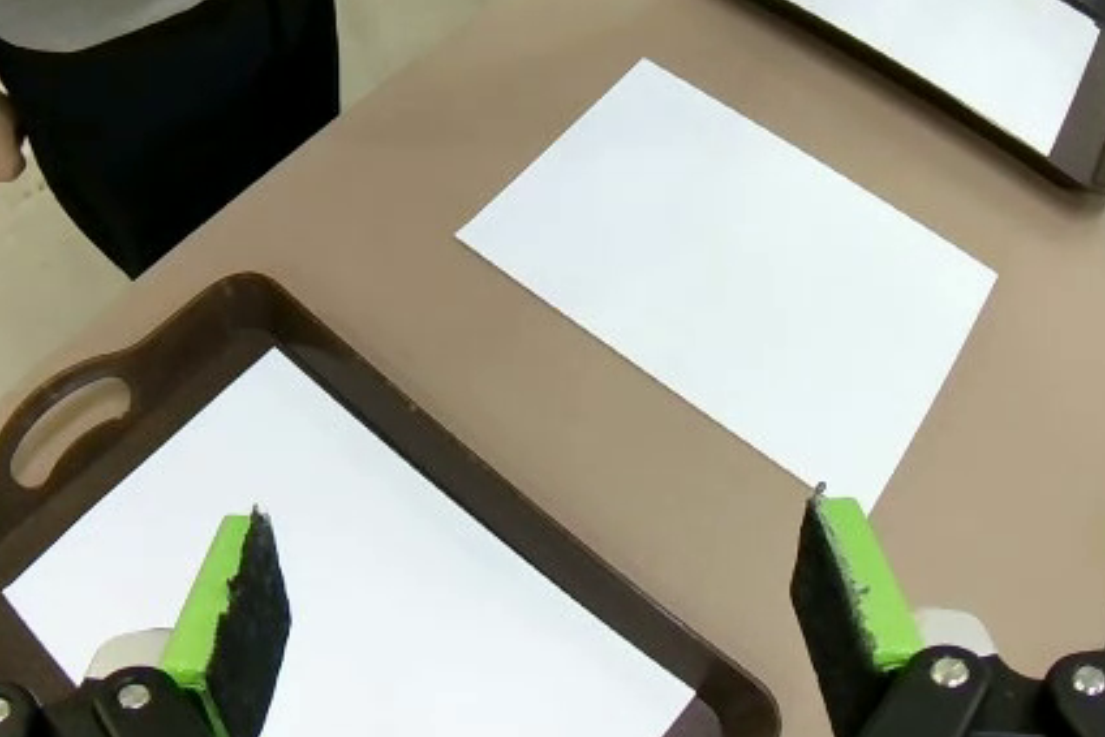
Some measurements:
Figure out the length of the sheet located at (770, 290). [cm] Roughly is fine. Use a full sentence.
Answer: The longest visible dimension of the sheet located at (770, 290) is 29 centimetres.
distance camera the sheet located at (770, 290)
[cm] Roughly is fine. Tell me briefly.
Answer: The sheet located at (770, 290) sits 57 centimetres from the camera.
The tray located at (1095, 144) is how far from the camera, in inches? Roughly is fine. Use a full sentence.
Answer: In camera coordinates, the tray located at (1095, 144) has a depth of 25 inches.
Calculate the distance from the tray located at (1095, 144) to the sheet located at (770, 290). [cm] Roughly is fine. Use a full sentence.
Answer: Taking depth into account, the tray located at (1095, 144) and the sheet located at (770, 290) are 33 centimetres apart.
